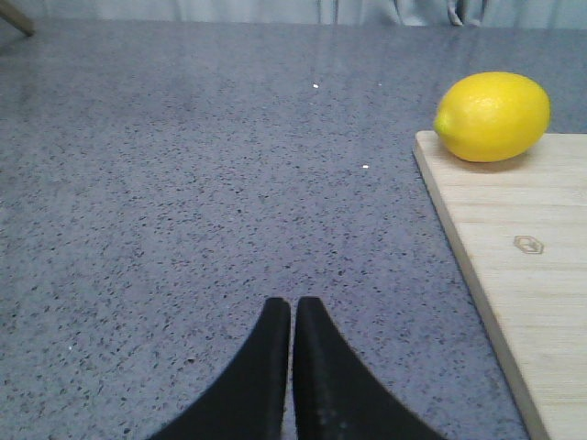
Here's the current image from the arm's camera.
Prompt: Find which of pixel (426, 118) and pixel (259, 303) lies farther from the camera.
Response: pixel (426, 118)

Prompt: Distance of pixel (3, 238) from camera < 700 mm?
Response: yes

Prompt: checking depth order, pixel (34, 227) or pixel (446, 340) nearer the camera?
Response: pixel (446, 340)

